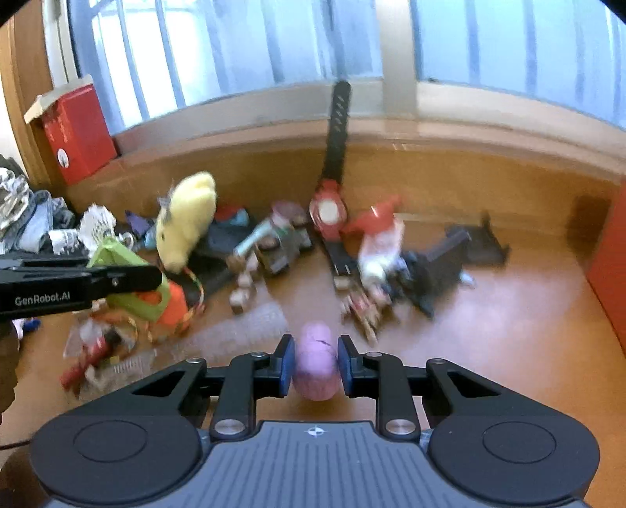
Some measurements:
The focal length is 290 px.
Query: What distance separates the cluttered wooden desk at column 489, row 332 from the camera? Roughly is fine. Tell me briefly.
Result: About 192 millimeters from the camera.
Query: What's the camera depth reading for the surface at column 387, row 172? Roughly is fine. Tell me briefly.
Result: The surface at column 387, row 172 sits about 284 millimeters away.
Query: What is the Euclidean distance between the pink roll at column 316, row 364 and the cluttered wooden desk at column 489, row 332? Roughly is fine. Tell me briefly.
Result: Somewhere around 149 millimeters.
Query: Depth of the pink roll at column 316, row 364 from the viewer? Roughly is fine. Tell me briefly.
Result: 122 millimeters from the camera.
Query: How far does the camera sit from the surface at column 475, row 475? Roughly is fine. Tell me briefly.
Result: I'd say 38 millimeters.
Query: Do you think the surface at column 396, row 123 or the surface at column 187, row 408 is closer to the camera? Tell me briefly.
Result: The surface at column 187, row 408, by the look of it.
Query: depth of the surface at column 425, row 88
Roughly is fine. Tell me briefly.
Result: 299 millimeters.
